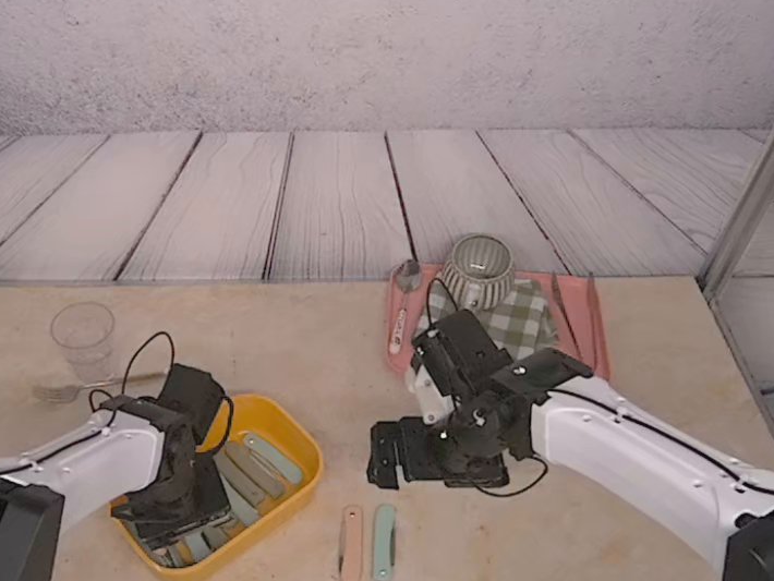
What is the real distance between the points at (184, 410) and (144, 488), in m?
0.119
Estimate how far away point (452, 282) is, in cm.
115.4
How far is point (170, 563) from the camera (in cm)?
91.3
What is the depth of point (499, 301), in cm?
115.5
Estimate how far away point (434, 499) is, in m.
1.001
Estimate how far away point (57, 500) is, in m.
0.522
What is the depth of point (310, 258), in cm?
124.2
